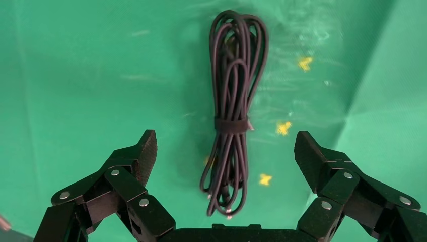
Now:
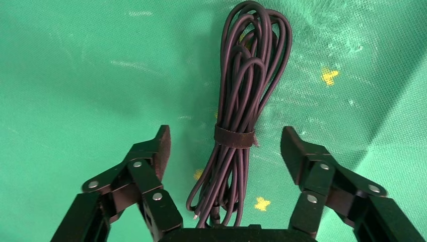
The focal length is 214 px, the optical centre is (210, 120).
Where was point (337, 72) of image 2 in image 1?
[311, 58]
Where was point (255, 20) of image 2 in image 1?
[233, 27]
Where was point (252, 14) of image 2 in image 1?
[230, 22]
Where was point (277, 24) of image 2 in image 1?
[253, 26]
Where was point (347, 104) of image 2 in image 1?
[323, 84]
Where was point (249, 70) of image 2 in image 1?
[234, 69]
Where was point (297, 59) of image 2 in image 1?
[276, 52]
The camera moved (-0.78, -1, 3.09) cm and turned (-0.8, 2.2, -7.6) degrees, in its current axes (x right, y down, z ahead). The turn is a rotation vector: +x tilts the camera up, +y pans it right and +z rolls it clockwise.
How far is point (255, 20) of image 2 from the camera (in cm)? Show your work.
Same point in image 1: (233, 27)
Lens distortion: small
With the camera's turn undone = (233, 27) rotated by (0.8, -2.2, 7.6) degrees = (237, 27)
Parallax in x = 237 - 255 = -18 px
Pixels from centre = 237 - 210 = 27 px
Depth = (focal length · move right - pixels from centre · move ahead) / parallax = (214 · (-0.78) - 27 · 3.09) / (-18) = (-166.92 - 83.43) / (-18) = -250.35 / (-18) = 13.9 cm
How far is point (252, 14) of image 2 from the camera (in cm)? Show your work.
Same point in image 1: (230, 22)
Lens distortion: small
With the camera's turn undone = (230, 22) rotated by (0.8, -2.2, 7.6) degrees = (235, 22)
Parallax in x = 235 - 252 = -17 px
Pixels from centre = 235 - 210 = 25 px
Depth = (focal length · move right - pixels from centre · move ahead) / parallax = (214 · (-0.78) - 25 · 3.09) / (-17) = (-166.92 - 77.25) / (-17) = -244.17 / (-17) = 14.4 cm
